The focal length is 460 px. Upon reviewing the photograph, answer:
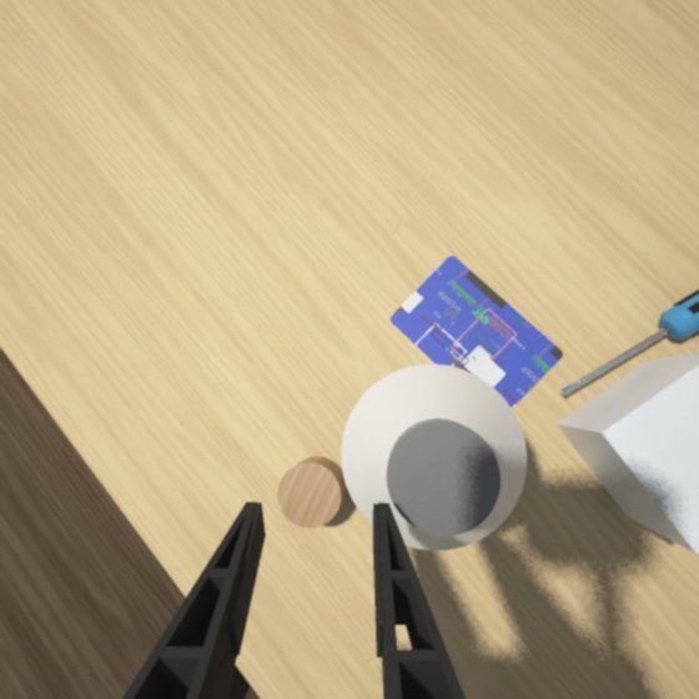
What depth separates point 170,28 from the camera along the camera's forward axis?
0.308m

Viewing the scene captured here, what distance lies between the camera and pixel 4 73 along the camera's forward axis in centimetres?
31.9

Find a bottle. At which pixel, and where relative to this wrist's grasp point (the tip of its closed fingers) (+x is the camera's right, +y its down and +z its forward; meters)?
[435, 456], offset (0.031, -0.016, 0.003)

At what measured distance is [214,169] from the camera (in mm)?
295

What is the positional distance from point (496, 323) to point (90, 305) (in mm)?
252

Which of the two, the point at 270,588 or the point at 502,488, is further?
the point at 270,588

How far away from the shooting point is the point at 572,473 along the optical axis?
9.99 inches

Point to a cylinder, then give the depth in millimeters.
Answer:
(312, 492), 244 millimeters

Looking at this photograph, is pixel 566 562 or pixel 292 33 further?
pixel 292 33

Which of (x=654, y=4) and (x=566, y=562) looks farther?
(x=654, y=4)

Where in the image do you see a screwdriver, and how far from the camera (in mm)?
(669, 325), 244 mm

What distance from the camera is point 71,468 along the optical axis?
0.805m

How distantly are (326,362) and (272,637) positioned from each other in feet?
0.524

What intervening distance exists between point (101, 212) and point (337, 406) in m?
0.199

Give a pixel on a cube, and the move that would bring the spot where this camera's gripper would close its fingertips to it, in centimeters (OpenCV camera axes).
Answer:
[647, 444], offset (13.4, -0.4, 7.5)

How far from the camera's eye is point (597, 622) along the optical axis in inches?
9.67

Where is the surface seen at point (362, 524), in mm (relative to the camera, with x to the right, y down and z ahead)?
(7, 100, 264)

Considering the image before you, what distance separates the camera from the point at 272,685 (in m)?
0.261

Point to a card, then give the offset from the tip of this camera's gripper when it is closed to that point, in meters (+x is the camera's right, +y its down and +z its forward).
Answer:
(476, 331), offset (0.081, -0.055, 0.145)

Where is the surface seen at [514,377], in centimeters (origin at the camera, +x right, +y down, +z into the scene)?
(9.4, 1.6, 26.1)

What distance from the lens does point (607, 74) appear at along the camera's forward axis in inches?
10.72

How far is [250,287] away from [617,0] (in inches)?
11.00
